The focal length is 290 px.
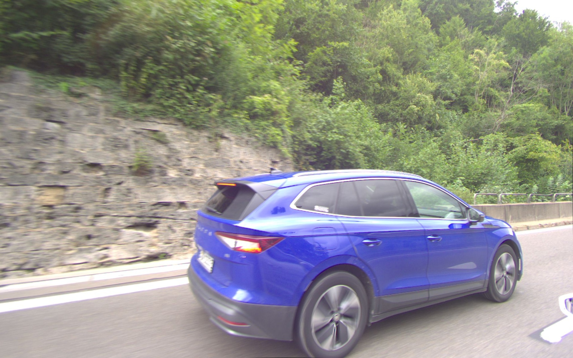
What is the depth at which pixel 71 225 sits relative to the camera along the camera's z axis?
5085mm

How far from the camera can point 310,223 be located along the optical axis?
243cm

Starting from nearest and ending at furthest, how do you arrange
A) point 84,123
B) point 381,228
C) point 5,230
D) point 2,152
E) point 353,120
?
point 381,228 → point 5,230 → point 2,152 → point 84,123 → point 353,120

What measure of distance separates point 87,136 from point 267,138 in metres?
3.78

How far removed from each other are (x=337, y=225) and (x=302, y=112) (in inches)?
263

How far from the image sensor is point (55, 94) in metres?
5.54

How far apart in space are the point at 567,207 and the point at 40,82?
20.9m

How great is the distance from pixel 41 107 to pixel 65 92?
1.76 feet

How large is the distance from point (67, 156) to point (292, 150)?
558 cm

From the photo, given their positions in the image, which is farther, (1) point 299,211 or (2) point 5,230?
(2) point 5,230

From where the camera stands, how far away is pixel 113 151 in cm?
573

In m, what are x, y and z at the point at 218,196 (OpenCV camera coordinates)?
(-0.53, 0.11, 2.24)

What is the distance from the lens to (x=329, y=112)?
33.0 feet

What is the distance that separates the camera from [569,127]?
37.8 meters

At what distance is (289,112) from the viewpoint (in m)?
8.73

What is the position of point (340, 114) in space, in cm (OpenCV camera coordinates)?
(192, -239, 1086)

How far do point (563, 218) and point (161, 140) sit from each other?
16.0 meters

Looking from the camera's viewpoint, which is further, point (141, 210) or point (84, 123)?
point (84, 123)

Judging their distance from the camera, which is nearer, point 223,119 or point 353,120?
point 223,119

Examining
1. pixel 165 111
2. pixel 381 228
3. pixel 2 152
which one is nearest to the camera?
pixel 381 228

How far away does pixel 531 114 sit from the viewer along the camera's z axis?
33.5 meters

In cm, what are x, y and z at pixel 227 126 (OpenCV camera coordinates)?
(-150, -128, 716)

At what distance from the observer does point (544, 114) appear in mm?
35629
